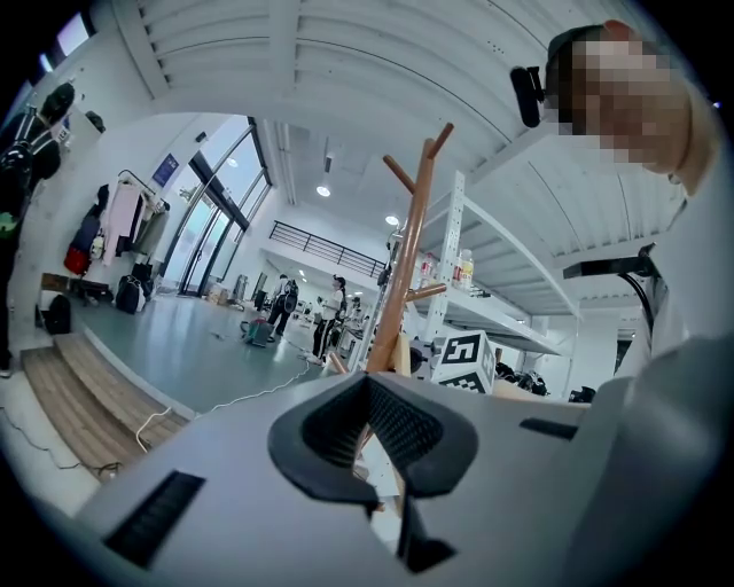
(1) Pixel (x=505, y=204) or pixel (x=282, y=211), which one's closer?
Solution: pixel (x=505, y=204)
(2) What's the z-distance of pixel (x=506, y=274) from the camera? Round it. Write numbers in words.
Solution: one hundred four centimetres
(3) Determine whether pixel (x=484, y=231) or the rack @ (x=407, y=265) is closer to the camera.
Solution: the rack @ (x=407, y=265)
